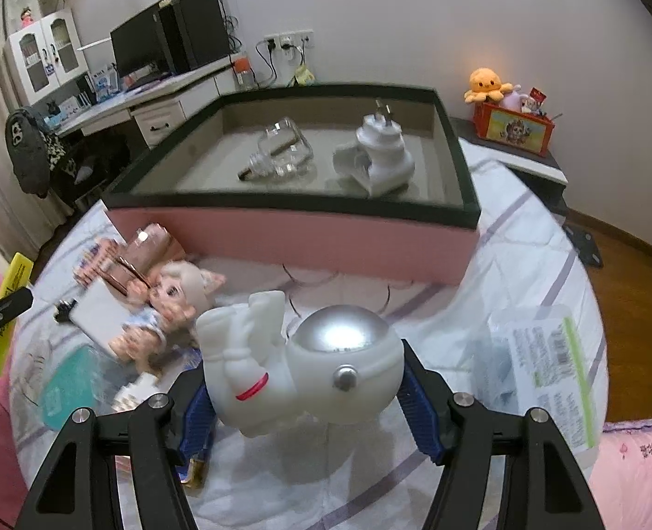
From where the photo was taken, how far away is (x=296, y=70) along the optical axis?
3.771 ft

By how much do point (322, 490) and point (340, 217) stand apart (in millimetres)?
138

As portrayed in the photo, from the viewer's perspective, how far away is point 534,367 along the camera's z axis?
0.324 ft

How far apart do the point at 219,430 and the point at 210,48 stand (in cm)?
144.2

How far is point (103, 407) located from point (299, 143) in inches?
9.99

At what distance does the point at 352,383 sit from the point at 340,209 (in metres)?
0.096

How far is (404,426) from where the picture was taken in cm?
12.0

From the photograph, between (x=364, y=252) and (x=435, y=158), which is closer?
(x=364, y=252)

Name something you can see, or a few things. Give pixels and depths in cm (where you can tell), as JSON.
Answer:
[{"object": "doll", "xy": [165, 312], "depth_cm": 13.5}, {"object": "plastic packet", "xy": [546, 358], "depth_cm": 10.0}, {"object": "bed", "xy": [522, 251], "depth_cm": 18.1}, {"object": "teal lid", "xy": [68, 391]}, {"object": "smooth white astronaut figurine", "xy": [295, 363], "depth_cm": 8.1}, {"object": "pink box", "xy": [295, 237], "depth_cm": 17.1}]

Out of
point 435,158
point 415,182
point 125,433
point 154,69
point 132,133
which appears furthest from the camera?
point 132,133

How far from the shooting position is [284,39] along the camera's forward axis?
1035 millimetres

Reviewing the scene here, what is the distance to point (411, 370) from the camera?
91mm

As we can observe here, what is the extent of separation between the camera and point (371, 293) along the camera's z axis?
0.569 ft

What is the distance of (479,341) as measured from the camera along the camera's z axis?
0.470 feet

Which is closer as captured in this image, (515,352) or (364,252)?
(515,352)

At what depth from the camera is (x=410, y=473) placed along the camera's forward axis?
0.103 meters

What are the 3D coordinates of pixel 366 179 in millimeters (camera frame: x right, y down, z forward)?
(33, -70, 227)

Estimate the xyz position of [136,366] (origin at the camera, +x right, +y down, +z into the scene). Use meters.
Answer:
(-0.114, 0.061, 0.137)
